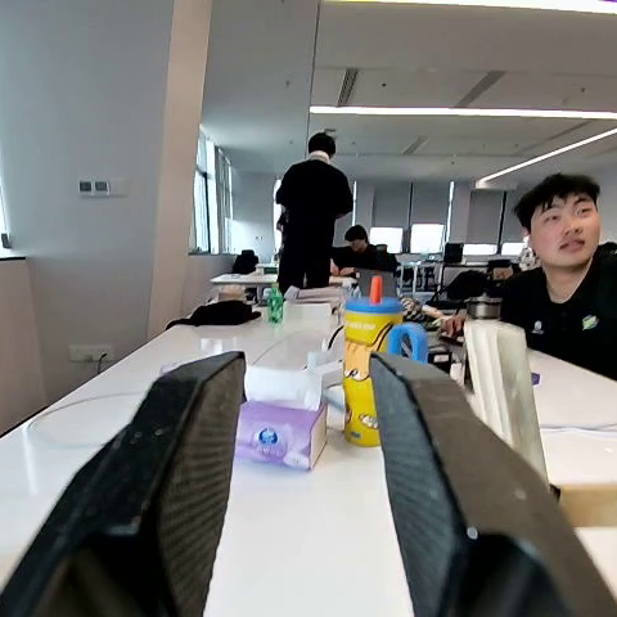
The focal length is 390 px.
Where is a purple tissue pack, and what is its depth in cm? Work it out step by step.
Location: (275, 433)
Edges: (280, 464), (281, 406)
Size in the image = √((281 − 280)² + (464 − 406)²) = 58 px
Real size ≈ 7.3 cm
Distance from the camera = focal length × real size ÷ size in the image = 390 × 7.3 ÷ 58 = 49.1 cm
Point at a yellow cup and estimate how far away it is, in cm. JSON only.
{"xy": [369, 321], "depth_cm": 51.9}
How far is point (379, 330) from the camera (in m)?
0.518
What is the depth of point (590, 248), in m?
0.958
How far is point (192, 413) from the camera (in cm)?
6.7
